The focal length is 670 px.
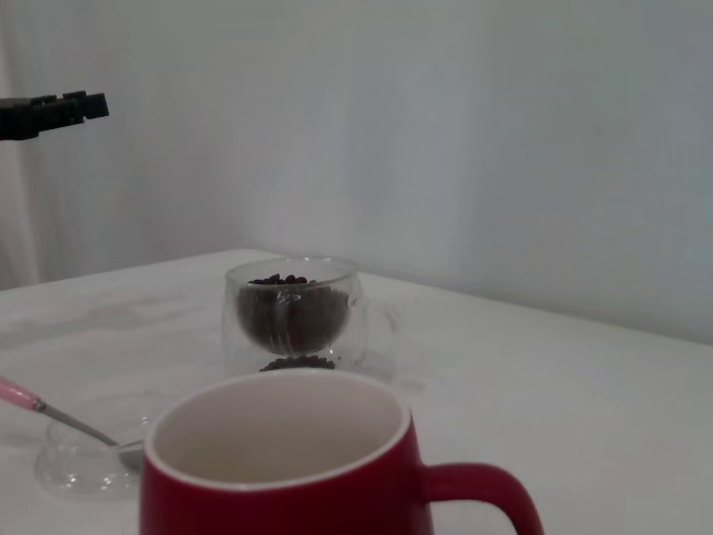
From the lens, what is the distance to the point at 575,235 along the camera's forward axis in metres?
0.554

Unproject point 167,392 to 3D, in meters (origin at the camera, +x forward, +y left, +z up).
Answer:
(0.434, 0.126, -0.079)

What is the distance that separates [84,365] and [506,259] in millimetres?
358

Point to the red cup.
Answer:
(280, 490)

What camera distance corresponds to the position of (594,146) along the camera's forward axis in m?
0.524

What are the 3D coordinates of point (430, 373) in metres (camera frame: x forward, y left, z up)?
(0.447, -0.044, -0.070)

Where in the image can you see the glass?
(292, 318)

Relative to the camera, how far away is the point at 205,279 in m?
0.738

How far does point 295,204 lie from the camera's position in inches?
31.32

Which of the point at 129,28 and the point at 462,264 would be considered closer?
the point at 462,264

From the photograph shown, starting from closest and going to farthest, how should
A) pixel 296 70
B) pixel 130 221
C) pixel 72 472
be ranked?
pixel 72 472
pixel 296 70
pixel 130 221

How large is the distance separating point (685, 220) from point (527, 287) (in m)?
0.147

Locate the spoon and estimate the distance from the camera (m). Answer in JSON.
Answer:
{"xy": [45, 407], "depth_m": 0.372}

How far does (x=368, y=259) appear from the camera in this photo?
73.1 centimetres

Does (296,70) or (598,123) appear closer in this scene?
(598,123)

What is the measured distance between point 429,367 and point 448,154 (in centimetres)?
24.0

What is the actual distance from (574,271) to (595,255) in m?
0.024

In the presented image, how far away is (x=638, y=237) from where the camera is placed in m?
0.517

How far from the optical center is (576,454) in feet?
1.115

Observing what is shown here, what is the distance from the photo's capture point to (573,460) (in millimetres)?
333
